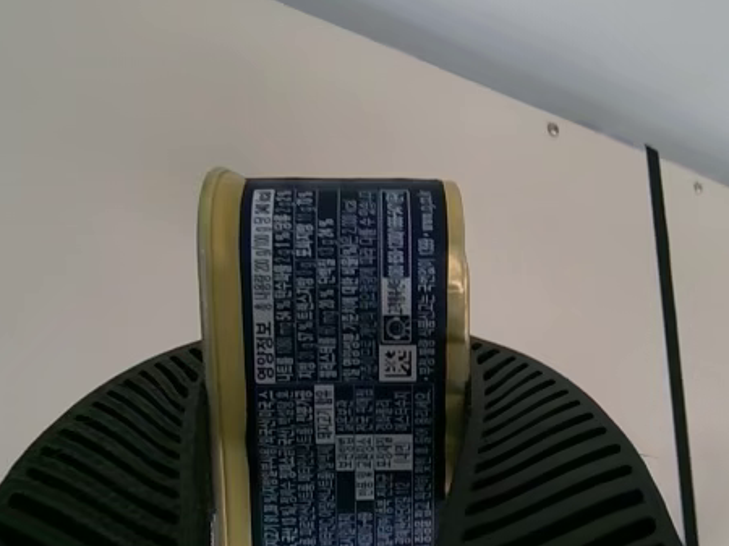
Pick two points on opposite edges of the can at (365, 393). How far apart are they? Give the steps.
Actual size ≈ 4.6 cm
Endpoints: (210, 399), (464, 390)
Apparent size = √((464 − 210)² + (399 − 390)²) = 254 px
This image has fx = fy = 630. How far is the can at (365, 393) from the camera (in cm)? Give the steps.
Distance from the camera = focal length × actual size / apparent size = 630 × 4.6 / 254 = 11.4 cm
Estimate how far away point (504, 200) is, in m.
0.591
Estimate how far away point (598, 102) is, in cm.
68.2
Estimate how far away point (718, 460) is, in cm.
71.2
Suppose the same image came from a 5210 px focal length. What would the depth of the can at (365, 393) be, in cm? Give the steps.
Distance from the camera = focal length × actual size / apparent size = 5210 × 4.6 / 254 = 94.4 cm
